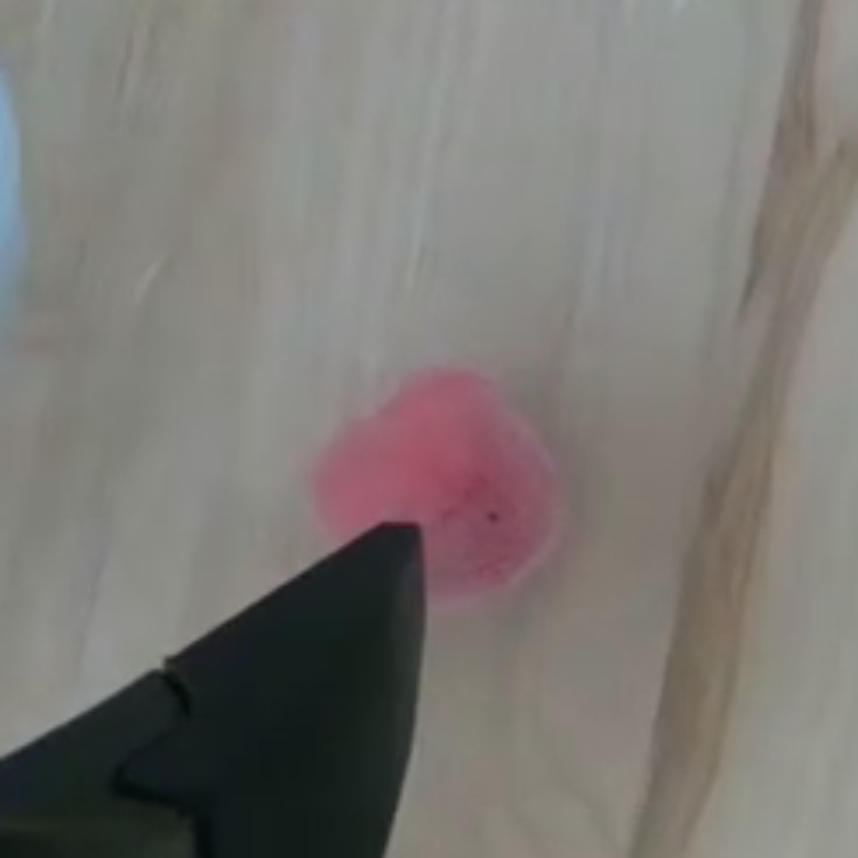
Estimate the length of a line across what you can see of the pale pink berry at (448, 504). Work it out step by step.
Real size ~ 3.1 cm
Edge pixels: (374, 409), (510, 583)
Size in the image = sqrt((510 - 374)**2 + (583 - 409)**2) = 221 px
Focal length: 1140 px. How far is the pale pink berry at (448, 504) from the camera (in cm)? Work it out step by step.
Depth = focal length * real size / size in the image = 1140 * 3.1 / 221 = 16.0 cm
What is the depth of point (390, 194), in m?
0.16
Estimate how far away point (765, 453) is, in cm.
16.4
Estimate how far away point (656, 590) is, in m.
0.16
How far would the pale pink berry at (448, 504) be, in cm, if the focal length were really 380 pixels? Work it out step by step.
Depth = focal length * real size / size in the image = 380 * 3.1 / 221 = 5.3 cm
